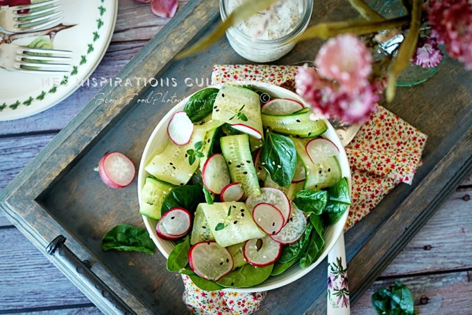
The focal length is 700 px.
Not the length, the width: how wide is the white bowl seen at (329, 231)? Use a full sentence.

The white bowl seen at (329, 231) is approximately 8.6 in in width.

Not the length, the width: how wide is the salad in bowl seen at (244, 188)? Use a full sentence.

The salad in bowl seen at (244, 188) is approximately 8.5 in in width.

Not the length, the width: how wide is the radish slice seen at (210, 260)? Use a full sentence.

The radish slice seen at (210, 260) is approximately 1.8 in in width.

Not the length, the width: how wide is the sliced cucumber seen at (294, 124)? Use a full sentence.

The sliced cucumber seen at (294, 124) is approximately 0.9 in in width.

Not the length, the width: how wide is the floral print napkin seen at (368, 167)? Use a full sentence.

The floral print napkin seen at (368, 167) is approximately 12.3 in in width.

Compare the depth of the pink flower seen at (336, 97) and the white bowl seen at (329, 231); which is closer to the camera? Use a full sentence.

Between the pink flower seen at (336, 97) and the white bowl seen at (329, 231), the lens is nearest to the pink flower.

